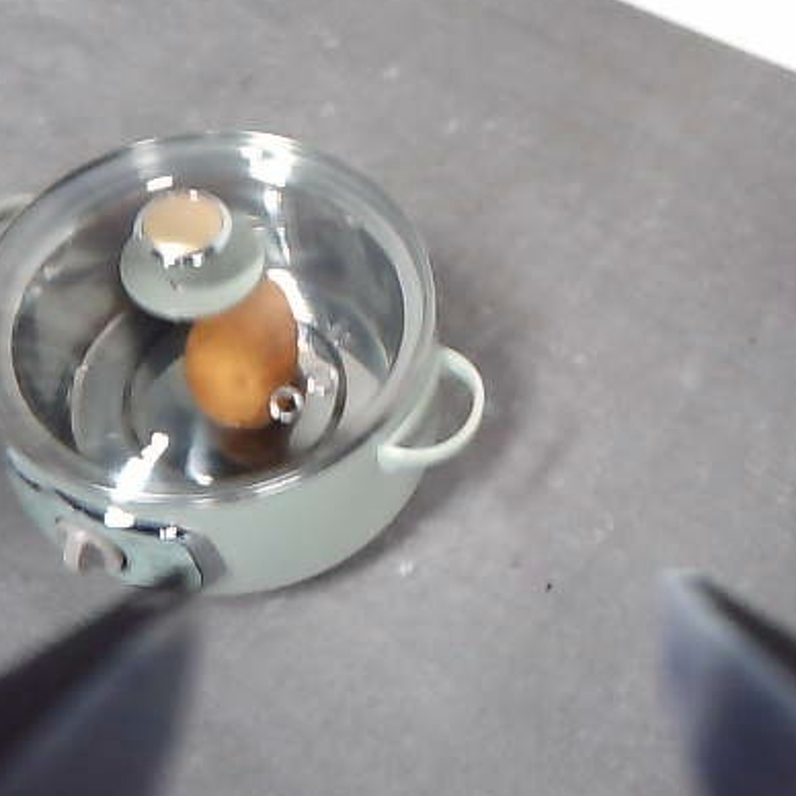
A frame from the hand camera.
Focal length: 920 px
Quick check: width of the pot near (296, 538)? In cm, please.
I'd say 23.3 centimeters.
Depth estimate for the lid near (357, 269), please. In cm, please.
The lid near (357, 269) sits about 54.1 centimeters away.
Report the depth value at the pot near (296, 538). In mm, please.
474 millimeters from the camera.
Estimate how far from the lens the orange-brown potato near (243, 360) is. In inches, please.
The camera is 19.8 inches from the orange-brown potato near (243, 360).
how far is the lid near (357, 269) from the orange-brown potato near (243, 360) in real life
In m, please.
About 0.090 meters apart.
